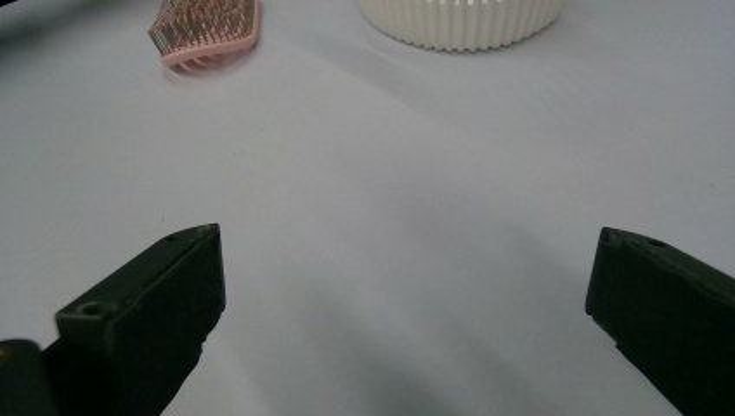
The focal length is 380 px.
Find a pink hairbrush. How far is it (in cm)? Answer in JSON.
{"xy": [203, 30], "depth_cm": 28.4}
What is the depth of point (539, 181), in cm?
17.0
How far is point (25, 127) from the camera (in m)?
0.265
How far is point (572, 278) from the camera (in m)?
0.141
